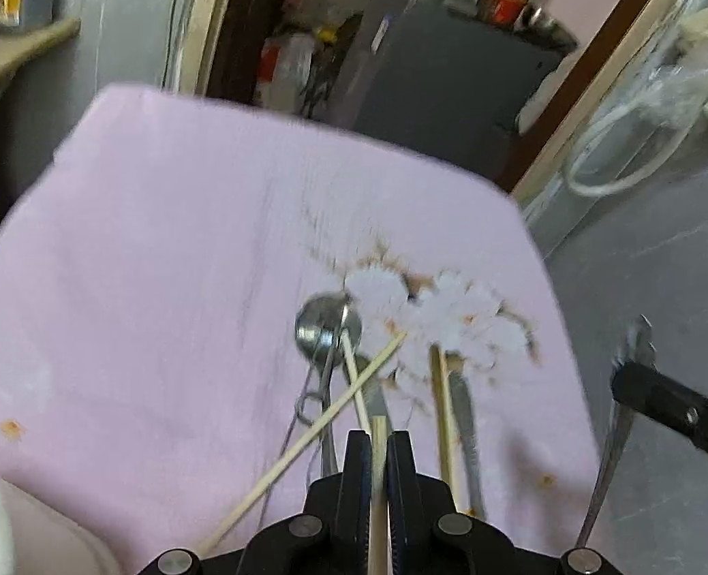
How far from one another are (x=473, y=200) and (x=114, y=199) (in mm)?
352

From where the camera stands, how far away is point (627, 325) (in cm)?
63.0

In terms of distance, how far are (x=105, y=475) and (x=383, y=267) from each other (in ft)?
0.812

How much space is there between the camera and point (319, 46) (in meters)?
1.470

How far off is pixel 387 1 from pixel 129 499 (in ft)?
4.077

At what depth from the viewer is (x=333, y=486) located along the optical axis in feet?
0.319

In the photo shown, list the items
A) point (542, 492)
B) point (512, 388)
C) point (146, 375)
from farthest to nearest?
point (512, 388), point (542, 492), point (146, 375)

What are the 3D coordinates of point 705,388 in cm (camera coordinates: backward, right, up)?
(-44.2, 51.6, -13.1)

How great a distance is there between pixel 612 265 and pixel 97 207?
0.808 m

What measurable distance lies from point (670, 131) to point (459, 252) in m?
0.517

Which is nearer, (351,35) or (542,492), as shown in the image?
(542,492)

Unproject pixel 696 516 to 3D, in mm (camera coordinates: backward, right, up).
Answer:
(-378, 489, -309)

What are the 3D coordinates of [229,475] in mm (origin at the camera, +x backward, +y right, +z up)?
(-191, -65, -94)

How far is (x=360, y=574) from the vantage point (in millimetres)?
67

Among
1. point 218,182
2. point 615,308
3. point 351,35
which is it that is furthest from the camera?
point 351,35

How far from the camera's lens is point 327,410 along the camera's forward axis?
0.772 feet

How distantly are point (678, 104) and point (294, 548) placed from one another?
732 mm

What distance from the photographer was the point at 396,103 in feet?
3.376

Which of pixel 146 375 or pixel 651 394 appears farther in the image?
pixel 146 375

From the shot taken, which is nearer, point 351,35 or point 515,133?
point 515,133

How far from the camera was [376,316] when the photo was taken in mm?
299

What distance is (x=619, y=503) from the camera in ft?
1.726

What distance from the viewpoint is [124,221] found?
0.885ft
